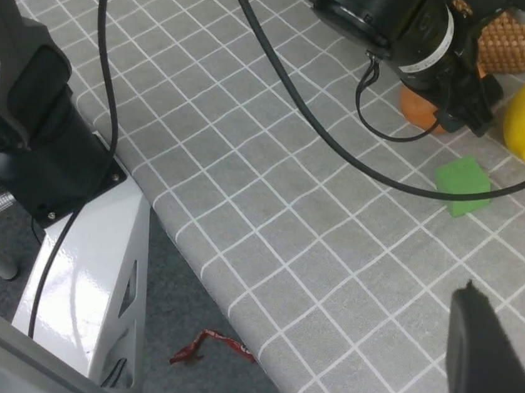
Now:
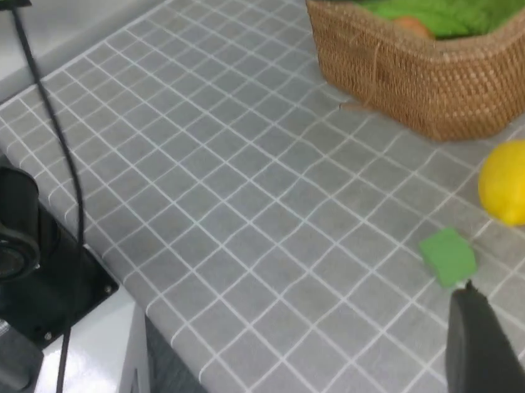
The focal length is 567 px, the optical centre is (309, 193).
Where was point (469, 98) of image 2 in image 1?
[508, 27]
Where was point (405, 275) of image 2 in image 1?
[417, 200]
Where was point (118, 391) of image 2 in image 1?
[118, 277]
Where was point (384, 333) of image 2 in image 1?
[388, 252]
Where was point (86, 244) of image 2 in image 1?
[96, 131]
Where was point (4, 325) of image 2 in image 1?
[9, 198]
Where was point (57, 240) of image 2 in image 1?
[67, 123]
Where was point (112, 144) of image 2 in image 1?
[130, 34]
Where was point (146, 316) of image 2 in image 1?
[152, 209]
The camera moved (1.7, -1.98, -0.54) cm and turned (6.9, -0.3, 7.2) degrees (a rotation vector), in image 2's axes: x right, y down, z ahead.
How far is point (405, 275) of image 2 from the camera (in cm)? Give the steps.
In image 1: (417, 200)
Lens distortion: small
With the camera's turn undone = (417, 200) rotated by (-6.9, 0.3, -7.2) degrees = (425, 255)
Disparity in x = 425 − 405 = 20 px
Pixels from centre = 425 − 309 = 116 px
Depth = (focal length × move right − pixels from centre × move ahead) / disparity = (567 × 1.7 − 116 × (-0.54)) / 20 = (963.9 − (-62.64)) / 20 = 1026.54 / 20 = 51.3 cm
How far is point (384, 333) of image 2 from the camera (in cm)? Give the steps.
In image 1: (388, 252)
Lens distortion: small
With the camera's turn undone = (388, 252) rotated by (-6.9, 0.3, -7.2) degrees = (404, 311)
Disparity in y = 311 − 333 = -22 px
Pixels from centre = 311 − 193 = 118 px
Depth = (focal length × move down − pixels from centre × move ahead) / disparity = (567 × (-1.98) − 118 × (-0.54)) / (-22) = (-1122.66 − (-63.72)) / (-22) = -1058.94 / (-22) = 48.1 cm
